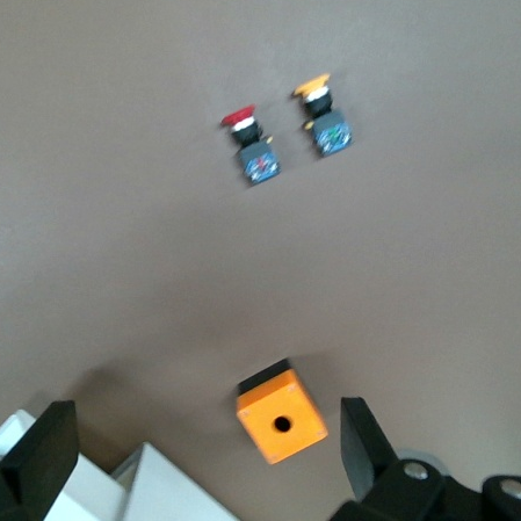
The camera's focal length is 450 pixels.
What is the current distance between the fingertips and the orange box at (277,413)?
14.2 in.
